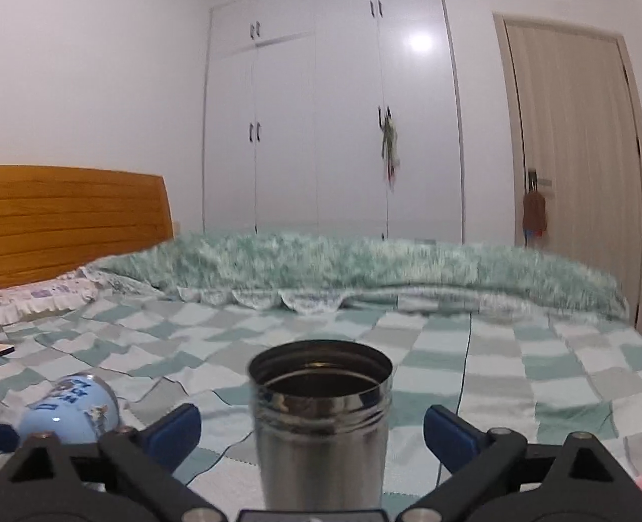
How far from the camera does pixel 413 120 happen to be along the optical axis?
198.6cm

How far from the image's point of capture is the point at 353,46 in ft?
6.734

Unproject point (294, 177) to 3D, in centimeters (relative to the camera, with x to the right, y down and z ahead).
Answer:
(-15.7, -51.0, 225.3)

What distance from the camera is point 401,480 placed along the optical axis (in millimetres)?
261

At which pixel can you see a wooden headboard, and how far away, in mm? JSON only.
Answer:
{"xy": [36, 218], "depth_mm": 1220}

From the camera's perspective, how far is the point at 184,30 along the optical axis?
7.015ft

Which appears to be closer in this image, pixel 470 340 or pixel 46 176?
pixel 470 340

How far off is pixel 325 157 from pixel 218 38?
131.8 centimetres

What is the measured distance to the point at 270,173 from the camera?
7.559 feet

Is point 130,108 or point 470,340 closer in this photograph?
point 470,340

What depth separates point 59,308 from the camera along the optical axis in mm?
930

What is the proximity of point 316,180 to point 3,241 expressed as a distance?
168.4cm

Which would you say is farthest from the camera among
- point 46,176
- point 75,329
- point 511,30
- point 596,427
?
point 511,30

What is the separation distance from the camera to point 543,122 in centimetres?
173.8

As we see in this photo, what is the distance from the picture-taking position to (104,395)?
29.5 cm

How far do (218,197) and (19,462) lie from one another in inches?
99.00

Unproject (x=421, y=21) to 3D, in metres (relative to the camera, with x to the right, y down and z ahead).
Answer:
(0.602, -1.488, 1.900)

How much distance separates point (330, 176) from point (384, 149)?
355 millimetres
